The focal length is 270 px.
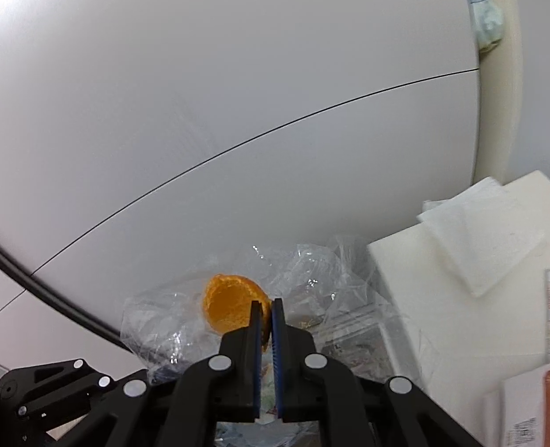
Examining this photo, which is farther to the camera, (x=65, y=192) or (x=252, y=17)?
(x=65, y=192)

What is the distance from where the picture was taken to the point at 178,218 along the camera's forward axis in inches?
15.75

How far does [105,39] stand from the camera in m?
0.207

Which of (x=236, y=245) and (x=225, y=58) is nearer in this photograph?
(x=225, y=58)

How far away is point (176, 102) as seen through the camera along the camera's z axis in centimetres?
28.6

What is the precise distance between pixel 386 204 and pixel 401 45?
27.5 centimetres

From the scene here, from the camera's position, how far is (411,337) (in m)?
0.236

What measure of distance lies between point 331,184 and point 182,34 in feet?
0.974

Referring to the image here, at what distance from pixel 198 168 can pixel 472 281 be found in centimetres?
36.3

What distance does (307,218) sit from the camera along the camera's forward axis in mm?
449

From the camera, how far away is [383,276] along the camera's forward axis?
11.73 inches

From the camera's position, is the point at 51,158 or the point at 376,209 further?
the point at 376,209

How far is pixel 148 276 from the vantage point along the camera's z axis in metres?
0.473

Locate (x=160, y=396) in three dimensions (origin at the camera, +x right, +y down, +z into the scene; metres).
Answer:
(-0.032, 0.048, 0.060)

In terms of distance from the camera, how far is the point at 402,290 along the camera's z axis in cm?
27.6

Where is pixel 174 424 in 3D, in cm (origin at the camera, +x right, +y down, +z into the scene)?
(-2.2, 4.5, 4.6)

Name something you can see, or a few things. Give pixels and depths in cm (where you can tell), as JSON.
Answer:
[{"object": "white table", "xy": [420, 270], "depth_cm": 28.2}, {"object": "orange peel", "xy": [230, 304], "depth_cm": 13.5}, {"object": "bag", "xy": [177, 333]}, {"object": "small box", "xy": [532, 430]}]

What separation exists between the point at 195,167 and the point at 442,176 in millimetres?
429
